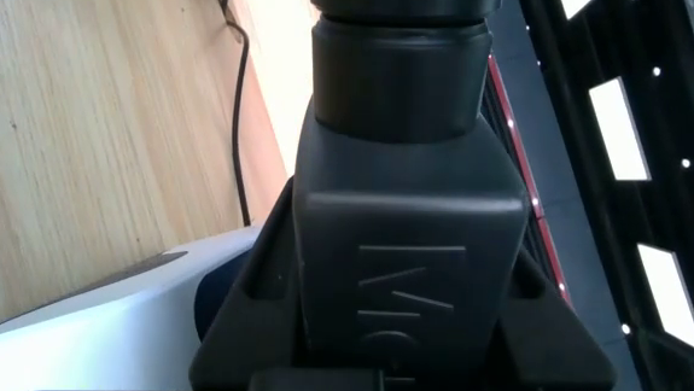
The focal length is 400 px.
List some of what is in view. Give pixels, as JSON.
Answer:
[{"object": "box", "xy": [87, 330]}, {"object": "scanner", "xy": [401, 257]}]

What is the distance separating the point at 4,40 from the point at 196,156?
11.3cm

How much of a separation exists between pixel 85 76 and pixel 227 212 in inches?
4.45

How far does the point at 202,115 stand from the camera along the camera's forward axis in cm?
26.3

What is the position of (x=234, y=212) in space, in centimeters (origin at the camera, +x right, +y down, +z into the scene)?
(-7.5, 1.2, 26.3)

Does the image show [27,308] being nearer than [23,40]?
Yes

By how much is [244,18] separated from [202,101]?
0.245 meters

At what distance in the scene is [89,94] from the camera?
157 mm

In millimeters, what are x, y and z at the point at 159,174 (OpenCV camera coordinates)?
(-89, -10, 188)

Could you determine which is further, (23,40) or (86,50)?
(86,50)

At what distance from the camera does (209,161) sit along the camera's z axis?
249 millimetres

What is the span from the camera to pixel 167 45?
246 mm

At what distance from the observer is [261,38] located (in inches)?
18.31

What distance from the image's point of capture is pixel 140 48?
0.211 metres

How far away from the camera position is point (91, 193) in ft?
0.462

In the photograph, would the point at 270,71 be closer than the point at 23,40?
No

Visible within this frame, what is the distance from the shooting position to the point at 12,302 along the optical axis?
101mm

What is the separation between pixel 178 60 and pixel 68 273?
0.576 ft
